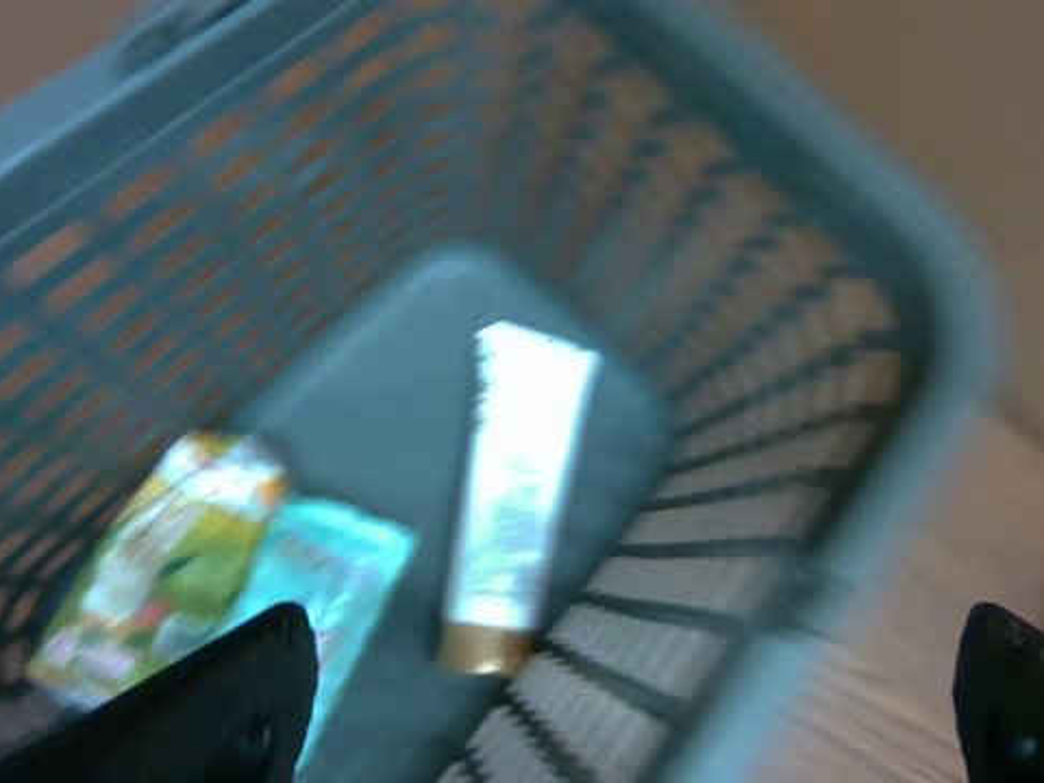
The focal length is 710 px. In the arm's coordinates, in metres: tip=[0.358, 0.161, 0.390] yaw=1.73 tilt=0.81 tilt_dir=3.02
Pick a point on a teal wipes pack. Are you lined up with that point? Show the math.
Teal wipes pack: pixel (333, 553)
Where the gripper would land if lowered straight down: (454, 624)
Error right in the image ~ -0.072 m
Error up in the image ~ 0.039 m
Image right, in the arm's axes = (cos(yaw), sin(yaw)) = (cos(1.73), sin(1.73)) = (-0.159, 0.987)
Image up, in the arm's axes = (-sin(yaw), cos(yaw)) = (-0.987, -0.159)
Move = error right * image right + error up * image up = -0.072 * (-0.159, 0.987) + 0.039 * (-0.987, -0.159) = (-0.027, -0.077) m
New position = tip + move = (0.358, 0.161) + (-0.027, -0.077) = (0.331, 0.084) m
Length of the move = sqrt((-0.027)**2 + (-0.077)**2) = 0.082 m
Lined up (within 0.02 m)? 0.082 >= 0.02, so no
